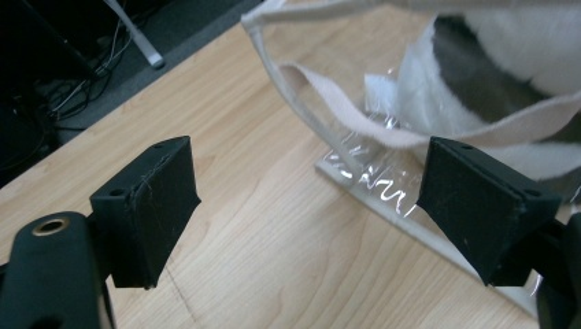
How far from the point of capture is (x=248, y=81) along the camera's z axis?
1.236ft

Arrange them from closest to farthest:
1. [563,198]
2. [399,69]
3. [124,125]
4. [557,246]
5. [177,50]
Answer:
[557,246], [563,198], [399,69], [124,125], [177,50]

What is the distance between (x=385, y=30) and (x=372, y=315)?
0.32m

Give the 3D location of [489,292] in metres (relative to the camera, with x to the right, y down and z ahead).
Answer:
(0.142, 0.091, 0.208)

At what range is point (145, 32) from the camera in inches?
69.86

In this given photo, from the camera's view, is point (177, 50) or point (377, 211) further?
point (177, 50)

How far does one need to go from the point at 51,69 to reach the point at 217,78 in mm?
1569

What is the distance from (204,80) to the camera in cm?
39.8

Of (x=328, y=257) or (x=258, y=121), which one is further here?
(x=258, y=121)

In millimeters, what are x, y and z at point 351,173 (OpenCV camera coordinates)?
(58, 9, 274)

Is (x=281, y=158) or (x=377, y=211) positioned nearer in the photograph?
(x=377, y=211)

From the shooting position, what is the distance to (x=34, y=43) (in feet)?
4.38

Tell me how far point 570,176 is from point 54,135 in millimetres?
1763

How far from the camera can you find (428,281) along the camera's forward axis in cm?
21.9

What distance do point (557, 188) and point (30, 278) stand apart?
0.31m

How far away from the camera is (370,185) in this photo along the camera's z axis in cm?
26.8

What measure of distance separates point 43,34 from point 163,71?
496mm

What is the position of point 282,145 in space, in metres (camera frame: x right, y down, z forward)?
(-0.007, -0.019, 0.313)

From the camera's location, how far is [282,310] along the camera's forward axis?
23.1cm

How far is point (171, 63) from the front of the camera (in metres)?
1.55

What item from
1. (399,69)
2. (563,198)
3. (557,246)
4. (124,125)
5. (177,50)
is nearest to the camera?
(557,246)

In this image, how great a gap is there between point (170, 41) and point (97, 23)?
17.79 inches

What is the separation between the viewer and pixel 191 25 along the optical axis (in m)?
1.71
